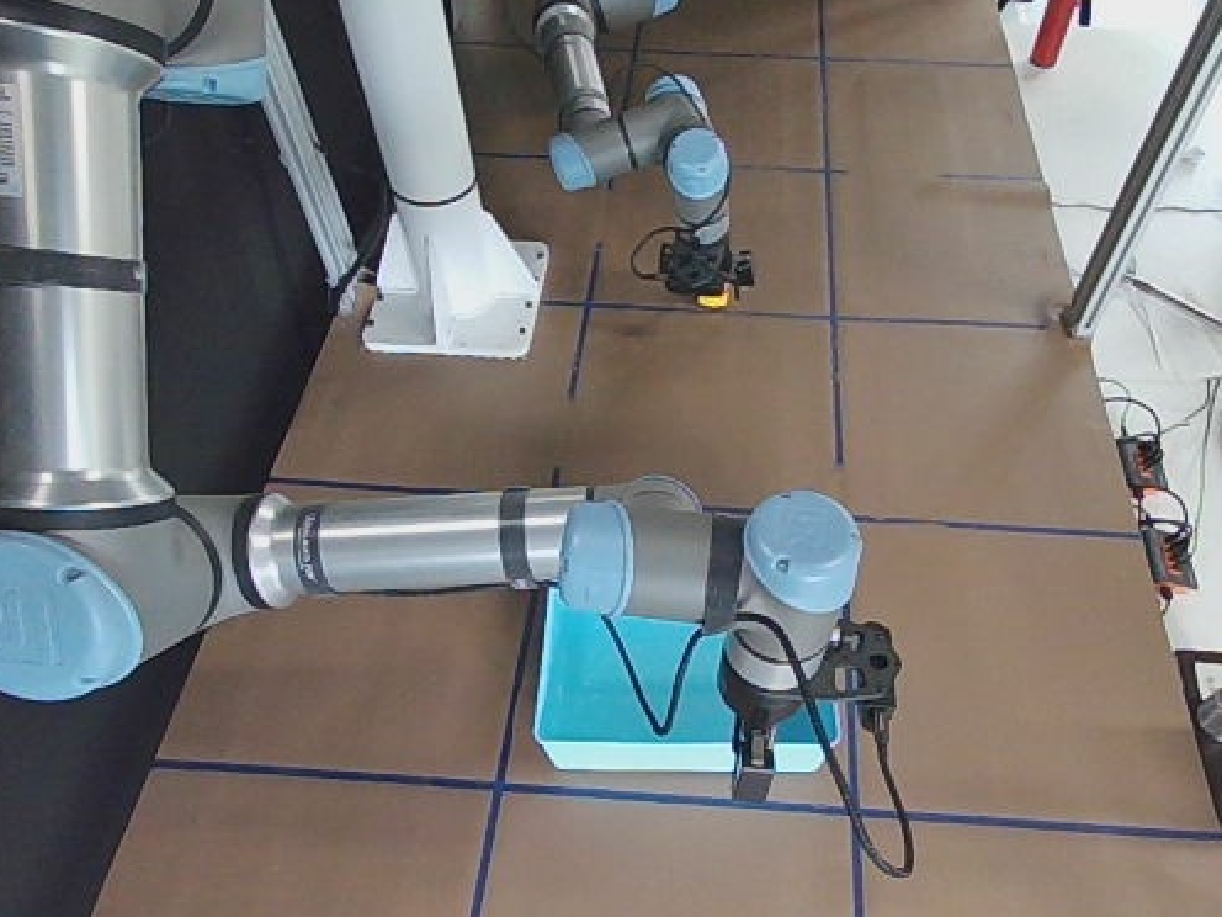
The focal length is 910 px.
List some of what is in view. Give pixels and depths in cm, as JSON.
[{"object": "red cylinder bottle", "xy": [1058, 16], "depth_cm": 203.0}]
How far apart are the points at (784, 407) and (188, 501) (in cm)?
85.7
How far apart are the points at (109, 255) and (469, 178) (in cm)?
78.7
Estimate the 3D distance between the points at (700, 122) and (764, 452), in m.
0.453
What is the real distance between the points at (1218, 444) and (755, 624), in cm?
119.4
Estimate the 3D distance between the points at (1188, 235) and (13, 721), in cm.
201.9
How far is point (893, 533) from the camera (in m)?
1.220
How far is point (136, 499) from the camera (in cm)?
59.2
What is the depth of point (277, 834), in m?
0.994
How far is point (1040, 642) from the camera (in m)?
1.130
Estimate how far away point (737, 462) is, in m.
1.296
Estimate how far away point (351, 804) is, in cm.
101.1
